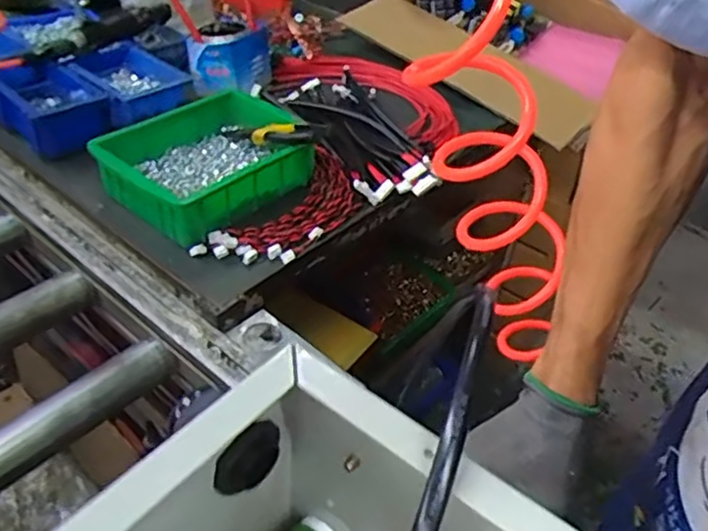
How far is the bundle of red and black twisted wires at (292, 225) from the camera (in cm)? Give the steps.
Opposite edges: (192, 257), (326, 148)
Physical size ≈ 21.6 cm
Size in pixels = √((326 − 192)² + (257 − 148)²) = 173 px
Focal length ≈ 640 px
Distance = focal length × physical size / size in pixels = 640 × 21.6 / 173 = 79.9 cm
